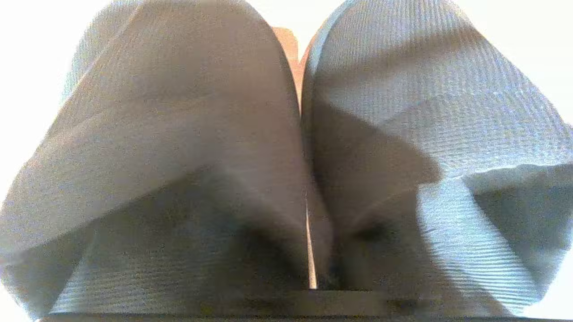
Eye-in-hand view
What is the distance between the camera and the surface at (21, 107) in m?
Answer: 0.162 m.
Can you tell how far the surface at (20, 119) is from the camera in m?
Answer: 0.163 m.
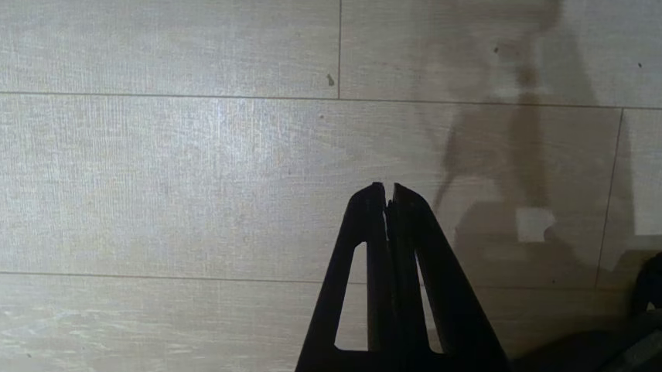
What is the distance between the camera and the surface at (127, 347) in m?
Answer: 0.571 m.
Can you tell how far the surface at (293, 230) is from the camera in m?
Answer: 0.539 m.
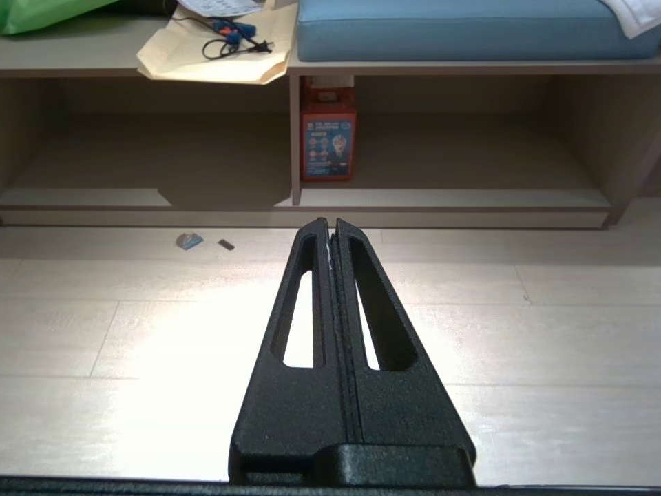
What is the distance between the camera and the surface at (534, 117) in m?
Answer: 1.464 m.
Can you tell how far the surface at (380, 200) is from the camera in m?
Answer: 1.157 m.
